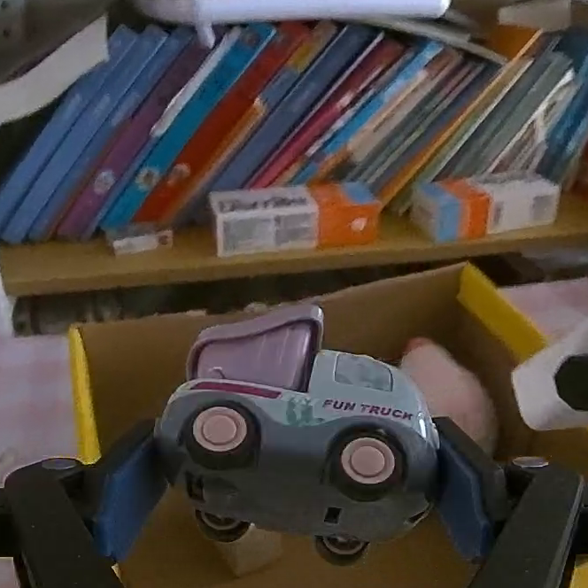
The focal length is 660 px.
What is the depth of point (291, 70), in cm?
56.8
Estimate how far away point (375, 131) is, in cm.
61.4
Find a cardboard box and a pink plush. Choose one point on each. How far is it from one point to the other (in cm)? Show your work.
Cardboard box: pixel (294, 215), depth ≈ 57.1 cm
Pink plush: pixel (456, 395), depth ≈ 36.2 cm
Gap across the image ≈ 15.1 cm
Depth gap = 57.1 - 36.2 = 20.9 cm
Distance = √(gap across the image² + depth gap²) = √(15.1² + 20.9²) = 25.8 cm
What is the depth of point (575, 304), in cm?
58.5
